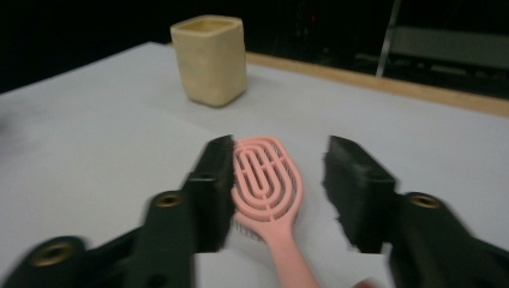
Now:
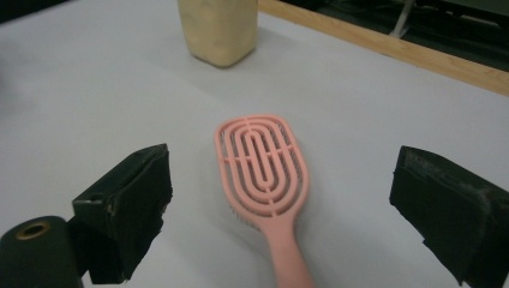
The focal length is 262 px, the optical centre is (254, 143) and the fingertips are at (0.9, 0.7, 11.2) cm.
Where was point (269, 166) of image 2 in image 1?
[264, 176]
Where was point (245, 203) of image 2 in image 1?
[244, 210]
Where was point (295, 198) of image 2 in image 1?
[291, 203]
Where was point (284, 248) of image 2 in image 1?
[283, 248]
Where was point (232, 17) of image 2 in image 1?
[223, 61]
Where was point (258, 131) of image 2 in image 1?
[252, 149]
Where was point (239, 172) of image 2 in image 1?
[236, 184]
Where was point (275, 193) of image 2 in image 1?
[271, 199]
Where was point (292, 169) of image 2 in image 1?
[286, 177]
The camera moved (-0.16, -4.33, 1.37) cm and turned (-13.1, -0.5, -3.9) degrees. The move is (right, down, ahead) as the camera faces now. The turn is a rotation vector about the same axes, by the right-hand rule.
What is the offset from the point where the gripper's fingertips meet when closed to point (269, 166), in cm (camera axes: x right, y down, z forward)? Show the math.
Same point in image 1: (264, 176)
Lens distortion: small
Without the rotation = (264, 176) rotated by (13.1, 0.5, 3.9) degrees = (266, 117)
Shift in y = 117 - 166 = -49 px
Pixels from centre = 117 - 143 = -26 px
Depth = (focal length * move down - pixels from centre * move ahead) / shift = (262 * (-4.33) - (-26) * 1.37) / (-49) = (-1134.46 - (-35.62)) / (-49) = -1098.84 / (-49) = 22.4 cm
Right of the camera = (x - centre x) * depth / focal length = (269 - 254) * 22.4 / 262 = 1.3 cm
Down from the camera = (y - centre y) * depth / focal length = (166 - 143) * 22.4 / 262 = 2.0 cm
Offset = (right, down, depth) - fingertips = (1.3, 2.0, 22.4) - (0.9, 0.7, 11.2) = (0.4, 1.3, 11.2) cm
Between the fingers? no
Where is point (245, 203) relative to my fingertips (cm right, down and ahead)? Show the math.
Same point in image 1: (244, 210)
Lens distortion: small
Without the rotation = (244, 210) rotated by (13.1, 0.5, 3.9) degrees = (244, 148)
Shift in y = 148 - 203 = -55 px
Pixels from centre = 148 - 143 = 5 px
Depth = (focal length * move down - pixels from centre * move ahead) / shift = (262 * (-4.33) - 5 * 1.37) / (-55) = (-1134.46 - 6.85) / (-55) = -1141.31 / (-55) = 20.8 cm
Right of the camera = (x - centre x) * depth / focal length = (245 - 254) * 20.8 / 262 = -0.7 cm
Down from the camera = (y - centre y) * depth / focal length = (203 - 143) * 20.8 / 262 = 4.8 cm
Offset = (right, down, depth) - fingertips = (-0.7, 4.8, 20.8) - (0.9, 0.7, 11.2) = (-1.6, 4.1, 9.6) cm
Between the fingers? no
